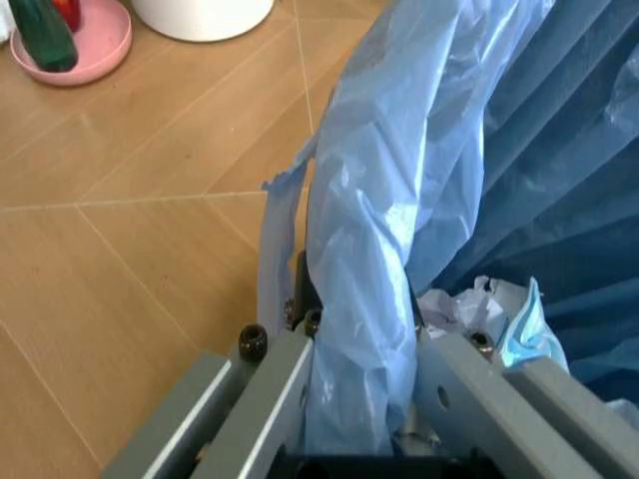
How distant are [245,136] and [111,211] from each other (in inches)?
9.25

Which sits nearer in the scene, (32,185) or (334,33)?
(32,185)

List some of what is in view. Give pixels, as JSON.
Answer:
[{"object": "crinkly light blue bag", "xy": [480, 150]}]

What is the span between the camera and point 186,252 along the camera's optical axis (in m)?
0.48

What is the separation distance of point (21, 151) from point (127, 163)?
166mm

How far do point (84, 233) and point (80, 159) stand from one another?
0.12 m

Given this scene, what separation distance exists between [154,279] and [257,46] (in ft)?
1.47

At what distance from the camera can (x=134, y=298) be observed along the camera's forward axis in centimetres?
43.8

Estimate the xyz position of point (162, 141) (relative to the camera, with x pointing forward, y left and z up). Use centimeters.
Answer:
(56.1, 27.0, 13.2)

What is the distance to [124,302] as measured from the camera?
43.5cm

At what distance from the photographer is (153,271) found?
458mm

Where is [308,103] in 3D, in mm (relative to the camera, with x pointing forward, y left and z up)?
(642, 17, 208)

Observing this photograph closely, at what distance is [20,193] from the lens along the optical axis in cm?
48.7

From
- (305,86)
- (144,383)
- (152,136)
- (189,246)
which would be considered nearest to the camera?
(144,383)

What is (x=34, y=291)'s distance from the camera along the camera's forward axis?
426mm

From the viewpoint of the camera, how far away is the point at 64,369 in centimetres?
39.1

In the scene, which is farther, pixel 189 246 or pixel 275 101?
pixel 275 101

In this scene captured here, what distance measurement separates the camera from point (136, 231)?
0.48 m
